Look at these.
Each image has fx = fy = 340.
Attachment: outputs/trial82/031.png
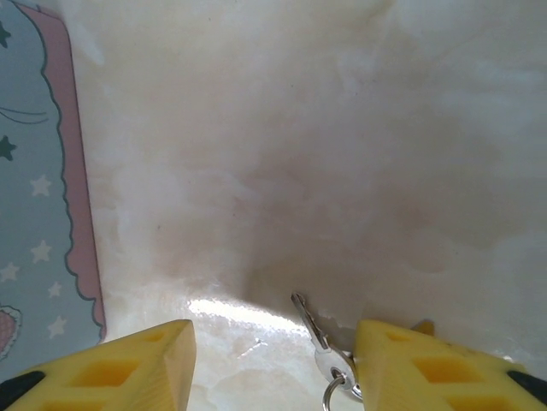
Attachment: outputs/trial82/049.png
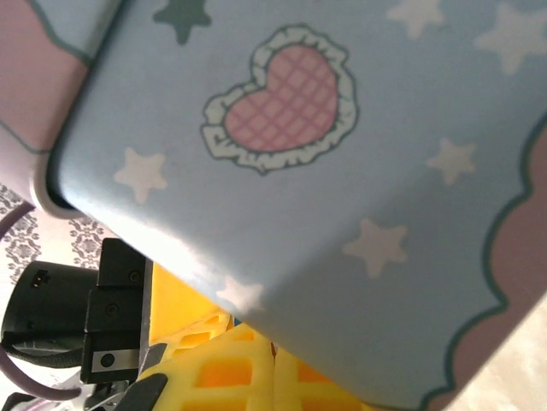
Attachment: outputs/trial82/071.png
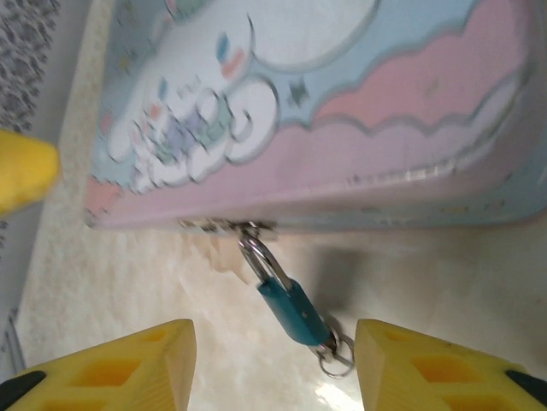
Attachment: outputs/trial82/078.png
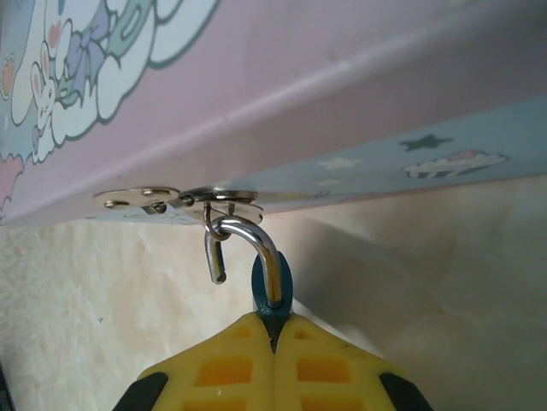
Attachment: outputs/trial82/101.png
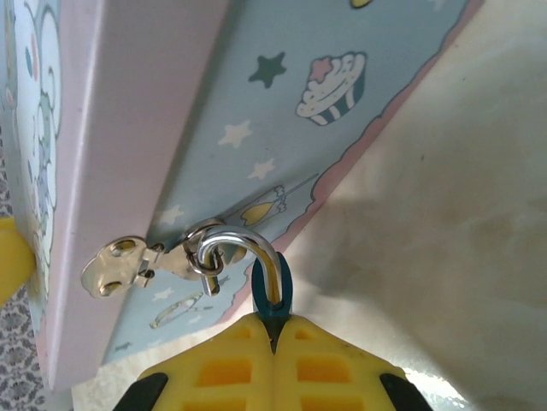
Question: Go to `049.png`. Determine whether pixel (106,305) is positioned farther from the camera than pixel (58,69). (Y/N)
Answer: Y.

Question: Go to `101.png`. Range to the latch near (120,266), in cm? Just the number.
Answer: 7.6

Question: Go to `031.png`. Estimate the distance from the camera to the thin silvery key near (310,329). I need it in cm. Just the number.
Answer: 9.9

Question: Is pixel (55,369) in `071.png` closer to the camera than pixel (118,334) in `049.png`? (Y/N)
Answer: Y.

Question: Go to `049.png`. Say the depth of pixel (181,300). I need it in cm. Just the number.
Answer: 11.2

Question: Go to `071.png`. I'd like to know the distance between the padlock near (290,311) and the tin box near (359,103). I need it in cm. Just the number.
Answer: 8.7

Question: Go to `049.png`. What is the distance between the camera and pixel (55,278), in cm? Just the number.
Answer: 21.5

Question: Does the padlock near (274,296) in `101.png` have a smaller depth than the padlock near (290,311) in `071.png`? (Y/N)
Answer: Y.

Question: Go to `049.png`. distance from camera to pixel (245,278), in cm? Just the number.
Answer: 5.4

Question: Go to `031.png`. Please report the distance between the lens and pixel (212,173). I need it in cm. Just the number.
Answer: 10.0

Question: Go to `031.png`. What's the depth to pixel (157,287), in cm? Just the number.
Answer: 11.6

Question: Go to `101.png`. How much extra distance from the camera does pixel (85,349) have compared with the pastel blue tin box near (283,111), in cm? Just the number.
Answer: 3.1

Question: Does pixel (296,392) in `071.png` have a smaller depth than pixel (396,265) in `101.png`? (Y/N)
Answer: N.

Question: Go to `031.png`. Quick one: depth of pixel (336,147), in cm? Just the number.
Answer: 8.7

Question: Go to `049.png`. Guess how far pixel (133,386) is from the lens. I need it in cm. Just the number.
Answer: 6.0

